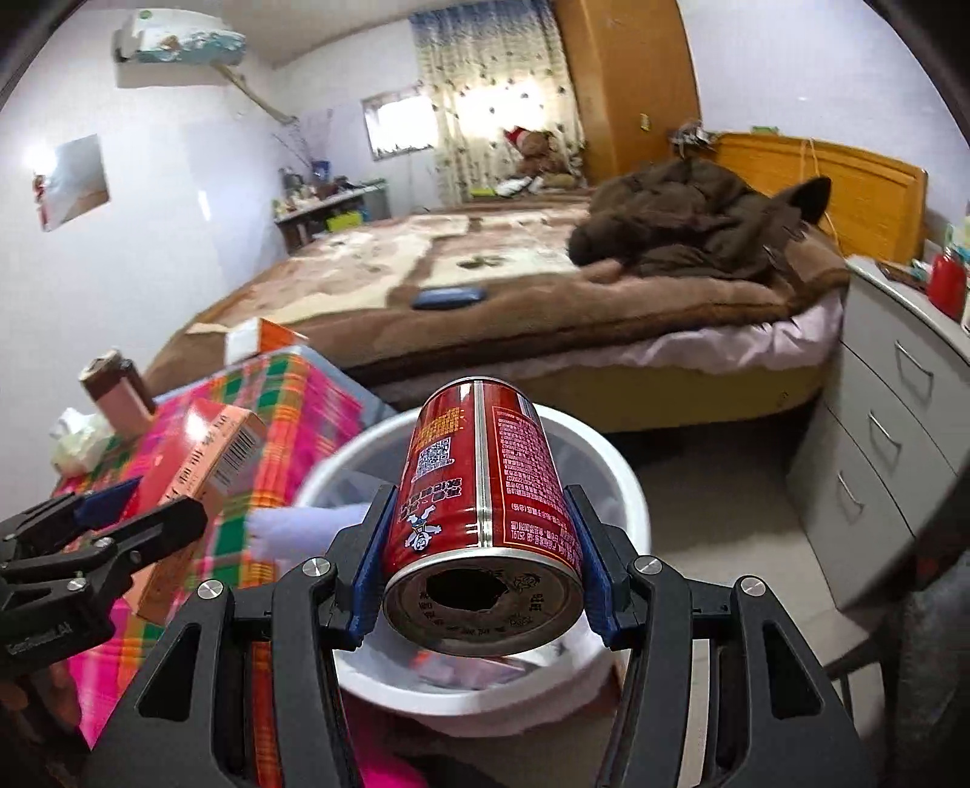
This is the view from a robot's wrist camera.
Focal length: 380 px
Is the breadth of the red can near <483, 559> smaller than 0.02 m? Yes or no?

no

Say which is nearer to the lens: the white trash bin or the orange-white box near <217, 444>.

orange-white box

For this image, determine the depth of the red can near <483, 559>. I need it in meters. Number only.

0.073

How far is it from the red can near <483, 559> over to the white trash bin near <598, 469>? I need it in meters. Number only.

0.197

